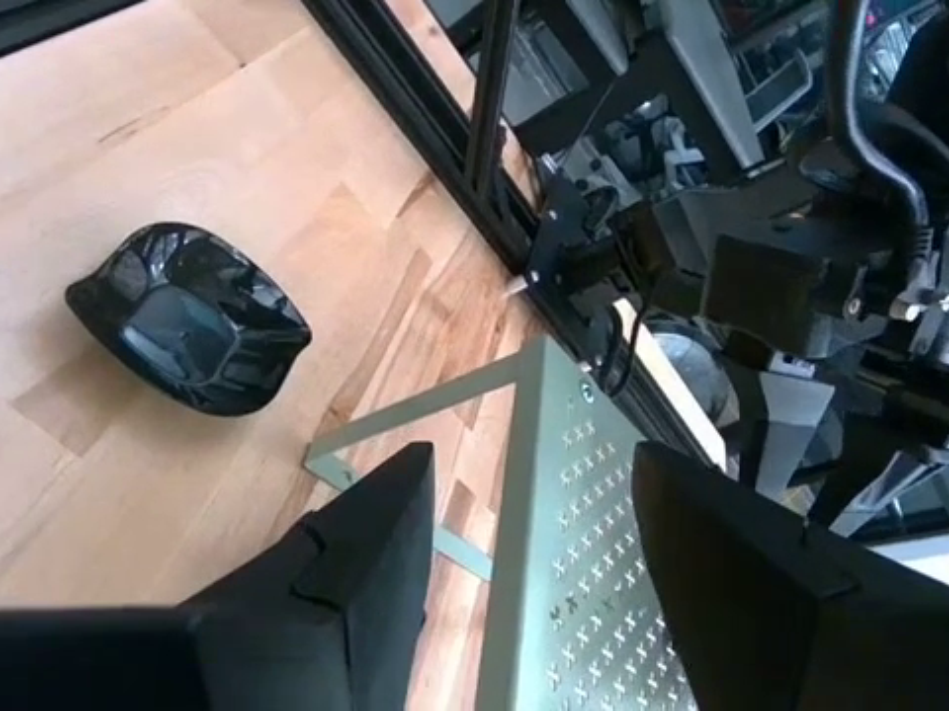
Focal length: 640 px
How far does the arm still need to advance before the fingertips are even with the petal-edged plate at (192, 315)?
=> 0.163 meters
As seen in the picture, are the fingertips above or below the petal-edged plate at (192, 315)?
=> Below
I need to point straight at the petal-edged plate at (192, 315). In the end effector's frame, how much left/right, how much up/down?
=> 0.134 meters left, 0.023 meters down
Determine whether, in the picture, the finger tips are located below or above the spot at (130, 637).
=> Above
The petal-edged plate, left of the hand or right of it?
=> Left
